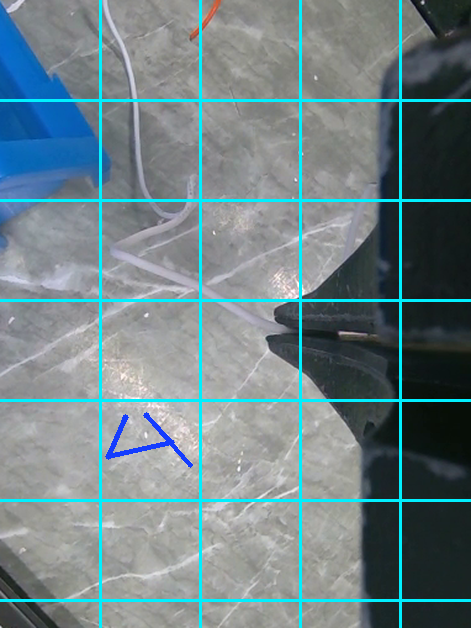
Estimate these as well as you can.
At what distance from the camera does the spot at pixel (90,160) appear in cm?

18.0 centimeters

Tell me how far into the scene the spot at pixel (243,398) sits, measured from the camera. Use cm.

27.4 centimeters

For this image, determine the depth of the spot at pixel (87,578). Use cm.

25.7 centimeters

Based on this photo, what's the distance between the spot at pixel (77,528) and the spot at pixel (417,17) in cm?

35.3 centimeters

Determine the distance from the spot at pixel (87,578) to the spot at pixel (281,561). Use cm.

11.0 centimeters

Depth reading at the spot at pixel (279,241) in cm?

27.4 centimeters

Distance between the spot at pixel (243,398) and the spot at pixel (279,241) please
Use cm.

9.1 centimeters

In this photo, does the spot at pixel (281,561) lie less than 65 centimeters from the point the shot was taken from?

yes

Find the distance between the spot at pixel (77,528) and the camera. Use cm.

25.4 centimeters

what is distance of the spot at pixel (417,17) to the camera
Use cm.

28.9 centimeters

